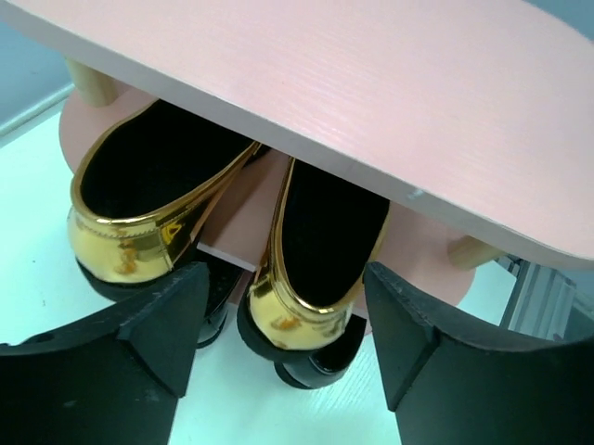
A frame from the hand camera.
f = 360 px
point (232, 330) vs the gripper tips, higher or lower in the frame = lower
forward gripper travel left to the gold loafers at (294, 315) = 11mm
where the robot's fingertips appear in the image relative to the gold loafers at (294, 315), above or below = above
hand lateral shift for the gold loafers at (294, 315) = 3mm to the right
